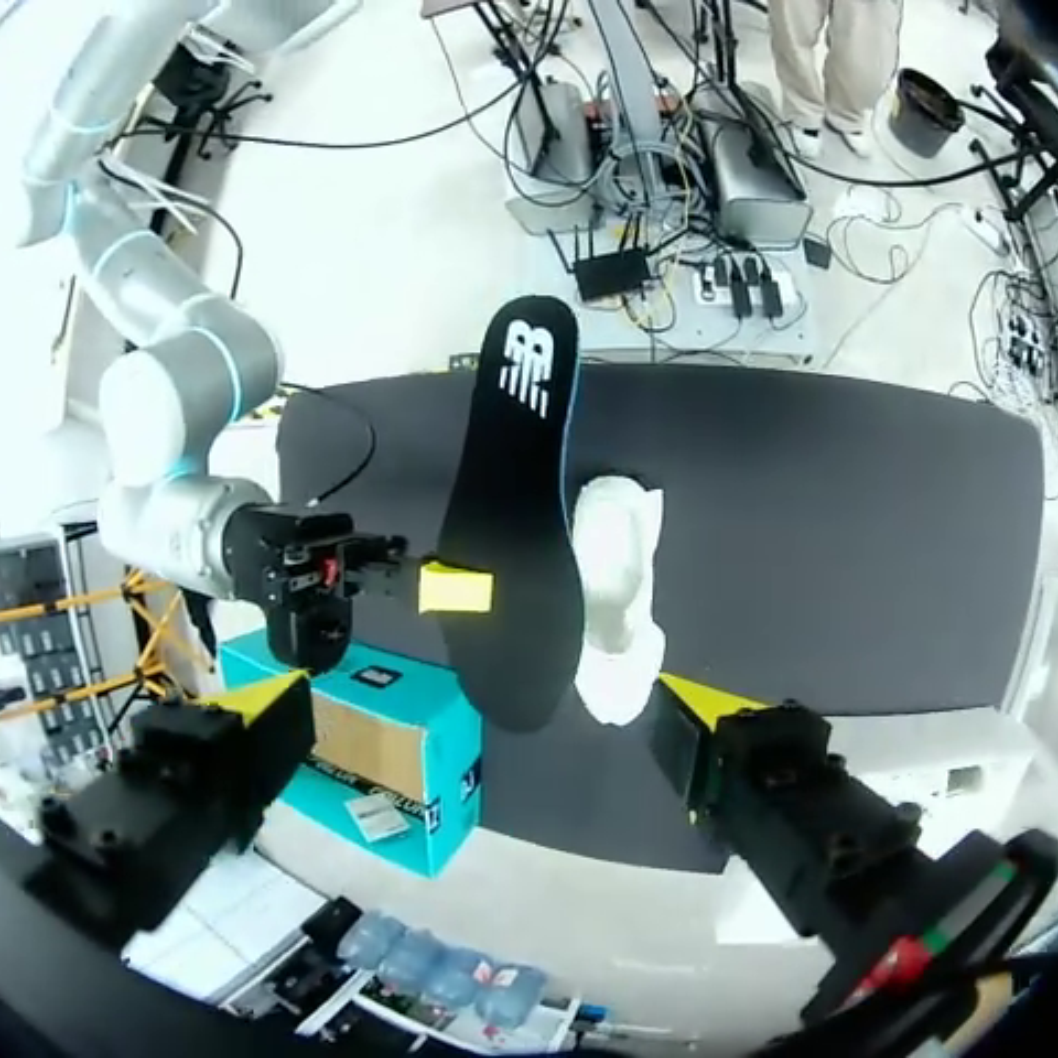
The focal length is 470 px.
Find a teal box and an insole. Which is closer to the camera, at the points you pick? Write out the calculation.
Teal box: pixel (393, 717), depth: about 49.5 cm
Insole: pixel (516, 651), depth: about 25.9 cm
Comparison: 25.9 < 49.5
Closer to the camera: insole
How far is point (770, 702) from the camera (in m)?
0.450
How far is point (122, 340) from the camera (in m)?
2.267
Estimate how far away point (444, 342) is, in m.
1.425
